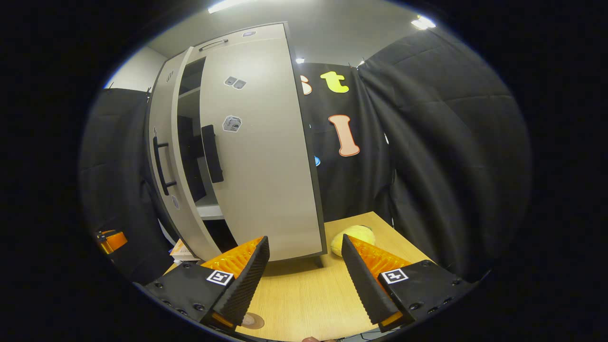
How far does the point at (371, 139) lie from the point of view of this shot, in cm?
96.1
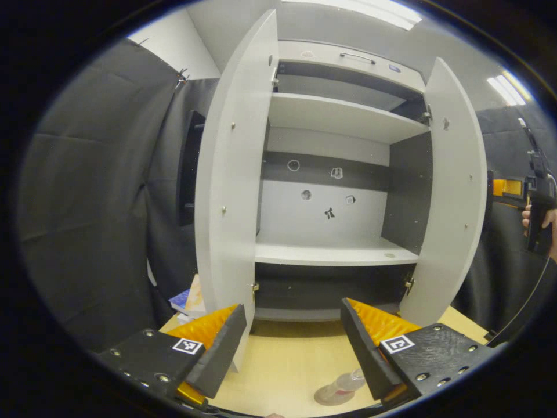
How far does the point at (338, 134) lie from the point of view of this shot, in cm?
65.7
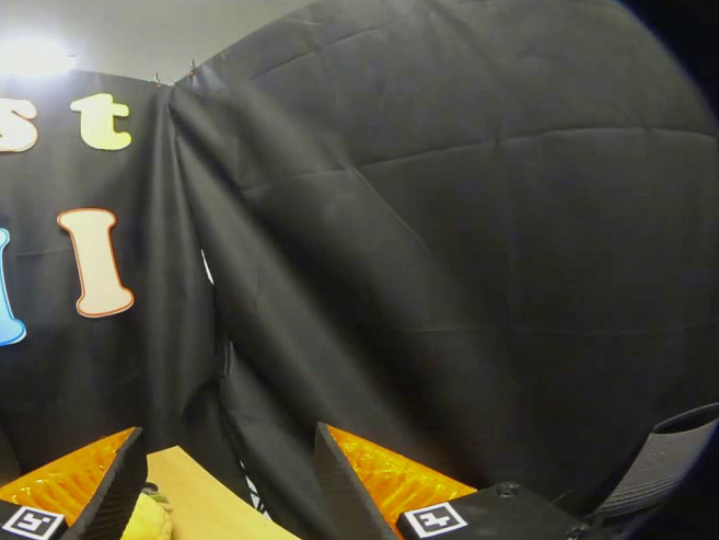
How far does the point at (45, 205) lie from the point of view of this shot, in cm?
55.0
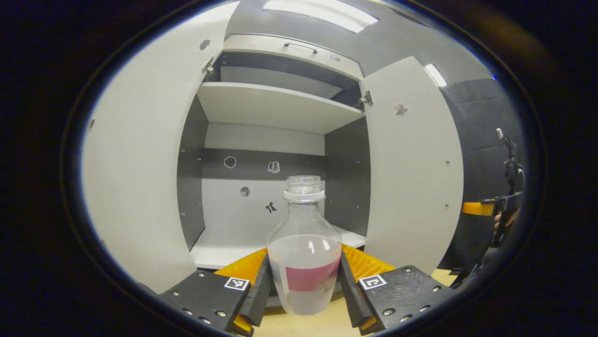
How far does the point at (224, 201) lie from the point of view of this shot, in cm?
48.9
